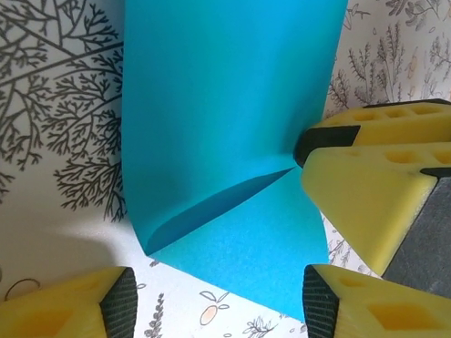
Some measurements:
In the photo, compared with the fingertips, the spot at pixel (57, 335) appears lower.
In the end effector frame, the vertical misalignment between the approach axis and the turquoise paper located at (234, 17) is 0.06 metres up.
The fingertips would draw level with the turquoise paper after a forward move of 0.04 metres.
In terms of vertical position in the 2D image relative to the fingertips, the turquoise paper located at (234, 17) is further up.
